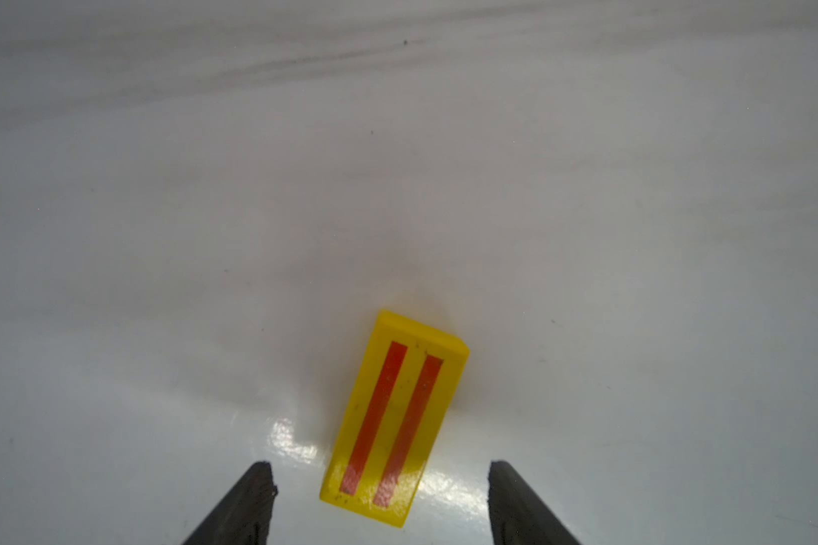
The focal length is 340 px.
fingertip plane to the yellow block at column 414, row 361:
1.6 centimetres.
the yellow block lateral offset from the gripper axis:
Right: 0.9 centimetres.
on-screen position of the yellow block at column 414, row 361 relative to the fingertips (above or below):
Above.
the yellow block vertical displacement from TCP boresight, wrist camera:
Up: 2.7 centimetres.
